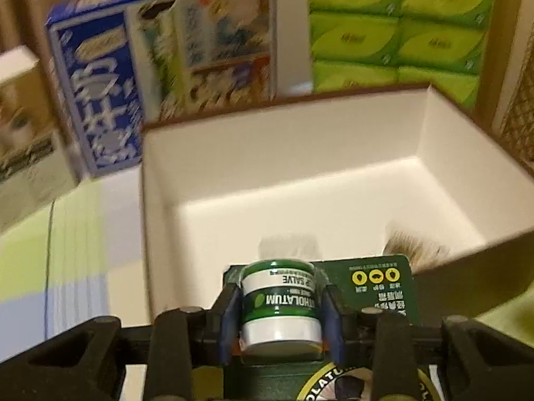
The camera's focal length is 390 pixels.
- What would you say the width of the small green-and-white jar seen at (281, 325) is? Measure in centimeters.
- About 2.6cm.
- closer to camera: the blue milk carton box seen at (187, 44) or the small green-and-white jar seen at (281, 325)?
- Should be the small green-and-white jar.
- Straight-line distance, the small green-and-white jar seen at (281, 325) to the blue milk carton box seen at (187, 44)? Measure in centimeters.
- approx 40.2cm
